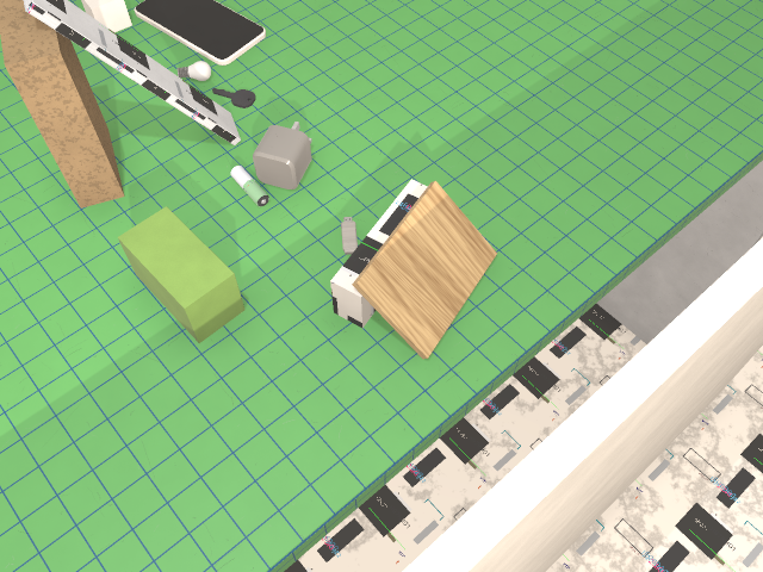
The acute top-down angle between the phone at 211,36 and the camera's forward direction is 51 deg.
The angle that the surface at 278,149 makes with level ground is 1 deg.
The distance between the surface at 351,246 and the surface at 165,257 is 17.0 centimeters.
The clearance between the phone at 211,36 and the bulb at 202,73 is 1.6 centimeters.
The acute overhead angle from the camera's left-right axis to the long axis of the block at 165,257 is 47 deg.
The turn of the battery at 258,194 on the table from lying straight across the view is 52 deg.
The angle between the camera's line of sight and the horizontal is 57 deg.
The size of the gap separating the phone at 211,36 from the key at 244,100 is 4.0 centimeters.
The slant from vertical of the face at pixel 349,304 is 0 deg.
